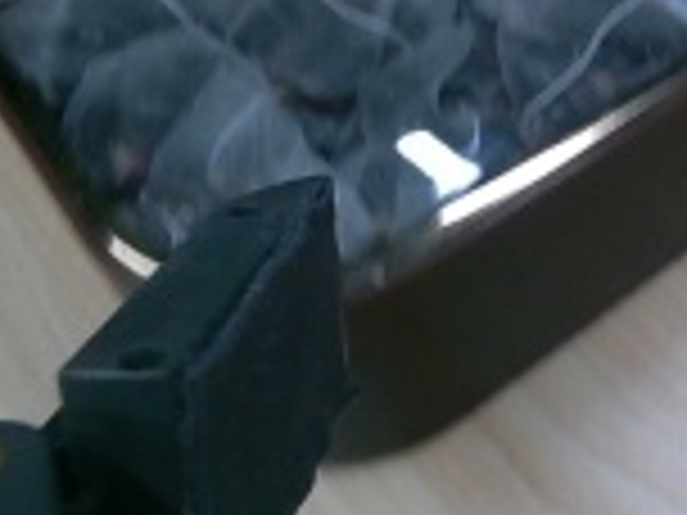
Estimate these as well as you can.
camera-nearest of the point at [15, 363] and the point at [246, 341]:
the point at [246, 341]
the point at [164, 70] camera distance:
218 mm
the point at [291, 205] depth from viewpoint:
92 mm
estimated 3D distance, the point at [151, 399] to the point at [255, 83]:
149 mm
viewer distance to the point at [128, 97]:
217 mm
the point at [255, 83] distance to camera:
210 mm
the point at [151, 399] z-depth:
69 mm
